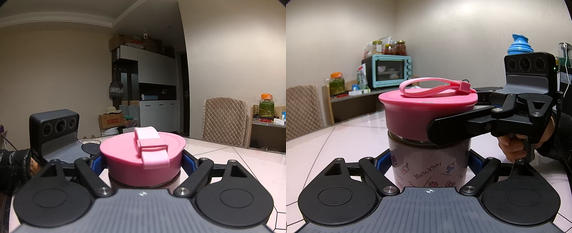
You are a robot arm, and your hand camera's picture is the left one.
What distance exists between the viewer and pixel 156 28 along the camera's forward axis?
2.024m

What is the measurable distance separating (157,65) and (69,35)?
1890 mm

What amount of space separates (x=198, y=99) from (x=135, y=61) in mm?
1558

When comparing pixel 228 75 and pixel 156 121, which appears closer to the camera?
pixel 228 75

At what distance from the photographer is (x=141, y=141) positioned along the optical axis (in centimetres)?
10.1

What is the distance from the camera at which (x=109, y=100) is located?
2447mm

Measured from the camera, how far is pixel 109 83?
2.415 metres

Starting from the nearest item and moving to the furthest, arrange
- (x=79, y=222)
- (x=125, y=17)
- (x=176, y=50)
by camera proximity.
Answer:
(x=79, y=222), (x=125, y=17), (x=176, y=50)

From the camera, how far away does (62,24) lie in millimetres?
1520

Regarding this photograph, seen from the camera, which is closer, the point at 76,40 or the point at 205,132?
the point at 205,132

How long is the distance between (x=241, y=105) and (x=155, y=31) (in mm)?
2120

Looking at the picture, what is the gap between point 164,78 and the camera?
9.219ft

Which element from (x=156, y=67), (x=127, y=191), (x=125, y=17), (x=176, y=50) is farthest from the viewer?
(x=176, y=50)

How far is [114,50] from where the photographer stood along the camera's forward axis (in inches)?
87.74

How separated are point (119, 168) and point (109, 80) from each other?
8.248 ft

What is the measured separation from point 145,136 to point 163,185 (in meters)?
0.046

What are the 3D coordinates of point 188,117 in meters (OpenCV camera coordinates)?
(1.073, -0.057, 3.108)

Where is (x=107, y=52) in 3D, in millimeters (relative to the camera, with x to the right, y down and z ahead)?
(-712, -1324, 2280)

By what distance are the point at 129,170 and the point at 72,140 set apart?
0.488ft

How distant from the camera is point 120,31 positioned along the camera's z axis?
2112mm

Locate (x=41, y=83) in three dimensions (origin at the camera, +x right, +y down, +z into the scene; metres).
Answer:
(-1.688, -0.603, 1.657)

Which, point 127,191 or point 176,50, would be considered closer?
point 127,191

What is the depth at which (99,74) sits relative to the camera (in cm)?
226.4
